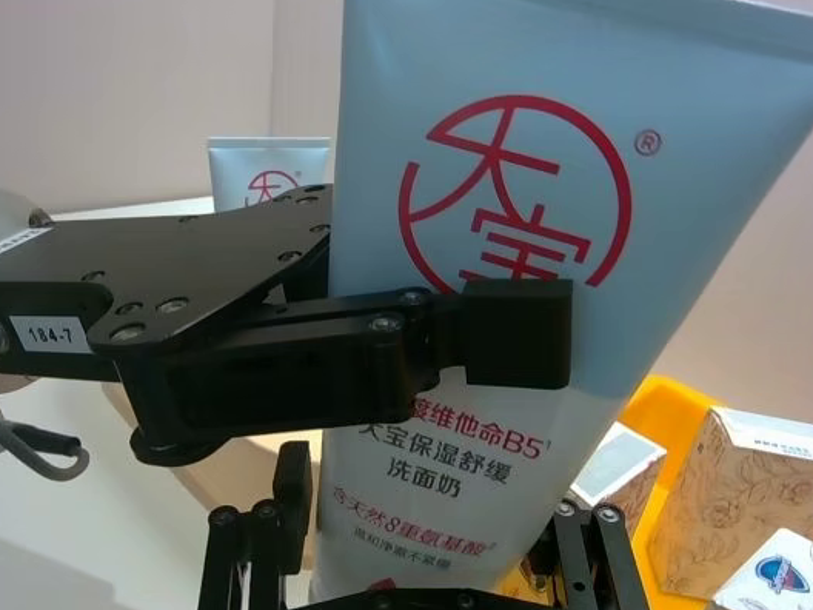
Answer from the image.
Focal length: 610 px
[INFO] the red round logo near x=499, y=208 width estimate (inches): 1.4
